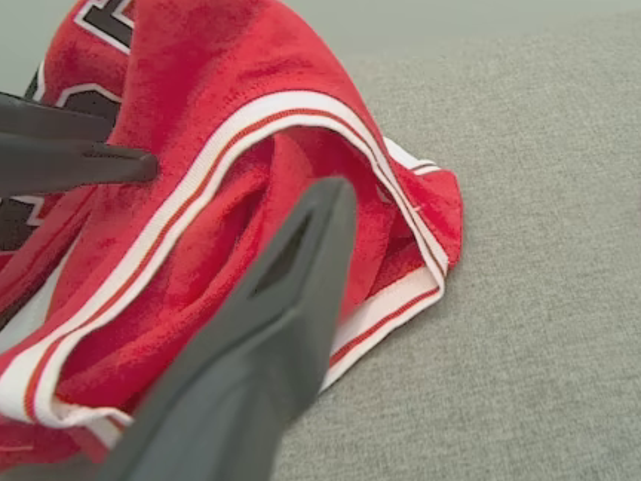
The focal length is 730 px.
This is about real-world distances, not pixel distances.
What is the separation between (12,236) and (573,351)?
0.212m

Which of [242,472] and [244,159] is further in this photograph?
[244,159]

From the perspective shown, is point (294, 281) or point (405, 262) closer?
point (294, 281)

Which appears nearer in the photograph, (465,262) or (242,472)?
(242,472)

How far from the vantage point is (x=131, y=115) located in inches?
10.73

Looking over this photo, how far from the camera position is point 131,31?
276mm

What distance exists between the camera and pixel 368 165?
0.865 ft

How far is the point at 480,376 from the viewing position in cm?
24.9

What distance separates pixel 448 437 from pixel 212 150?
12.1 centimetres

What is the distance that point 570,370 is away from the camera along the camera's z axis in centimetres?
24.3

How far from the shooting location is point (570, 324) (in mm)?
257

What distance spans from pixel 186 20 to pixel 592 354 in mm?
182

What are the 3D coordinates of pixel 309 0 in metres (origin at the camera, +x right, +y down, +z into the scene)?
(-0.012, -0.255, 0.777)

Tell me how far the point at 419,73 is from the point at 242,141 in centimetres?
21.4

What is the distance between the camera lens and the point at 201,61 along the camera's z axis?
266mm

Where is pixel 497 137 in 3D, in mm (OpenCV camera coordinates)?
(88, -50, 355)

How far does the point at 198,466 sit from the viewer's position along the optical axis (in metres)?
0.072
